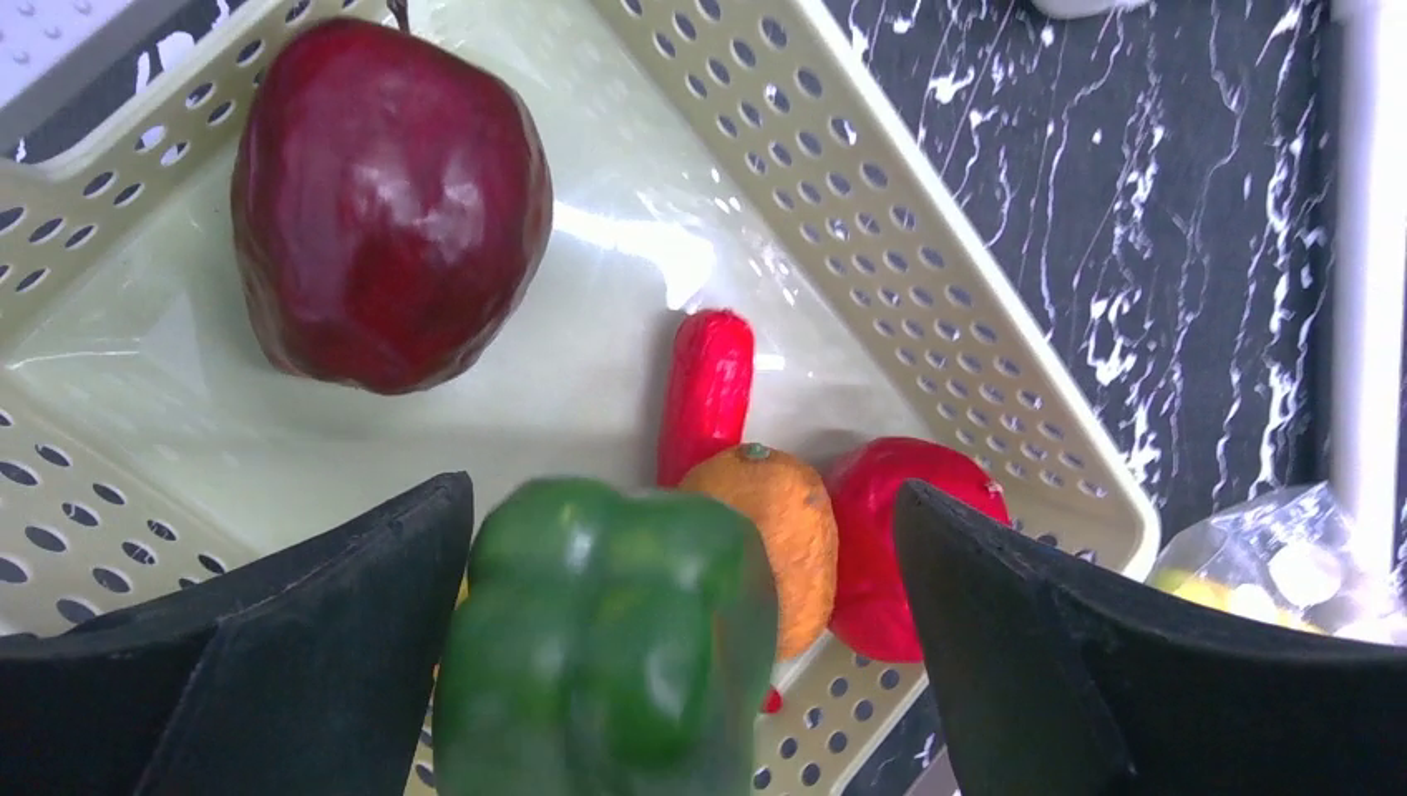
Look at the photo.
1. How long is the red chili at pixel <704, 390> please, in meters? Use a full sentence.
Taking its longest dimension, the red chili at pixel <704, 390> measures about 0.049 meters.
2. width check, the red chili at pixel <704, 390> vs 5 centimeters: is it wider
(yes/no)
No.
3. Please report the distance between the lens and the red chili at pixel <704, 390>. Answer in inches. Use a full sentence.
The camera sees the red chili at pixel <704, 390> at a depth of 8.8 inches.
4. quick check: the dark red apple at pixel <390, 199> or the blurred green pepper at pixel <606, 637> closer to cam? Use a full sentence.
In this photo, of the dark red apple at pixel <390, 199> and the blurred green pepper at pixel <606, 637>, the one closer to the camera is the blurred green pepper.
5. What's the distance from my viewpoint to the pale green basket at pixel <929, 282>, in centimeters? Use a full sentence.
The pale green basket at pixel <929, 282> is at a depth of 21.3 centimeters.
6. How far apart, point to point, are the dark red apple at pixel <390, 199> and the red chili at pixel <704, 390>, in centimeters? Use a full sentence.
In the real scene, the dark red apple at pixel <390, 199> and the red chili at pixel <704, 390> are separated by 10.8 centimeters, point to point.
